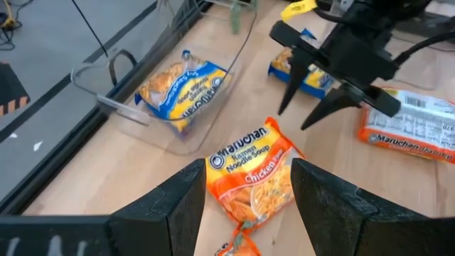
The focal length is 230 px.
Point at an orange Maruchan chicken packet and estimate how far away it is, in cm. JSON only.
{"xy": [249, 167], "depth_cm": 29.1}
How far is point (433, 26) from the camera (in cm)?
48.7
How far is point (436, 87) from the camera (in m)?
0.421
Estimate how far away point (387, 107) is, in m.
0.267
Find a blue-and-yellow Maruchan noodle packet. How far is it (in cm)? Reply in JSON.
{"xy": [178, 92], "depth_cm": 35.1}
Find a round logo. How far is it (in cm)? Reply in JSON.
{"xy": [217, 161], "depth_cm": 29.5}
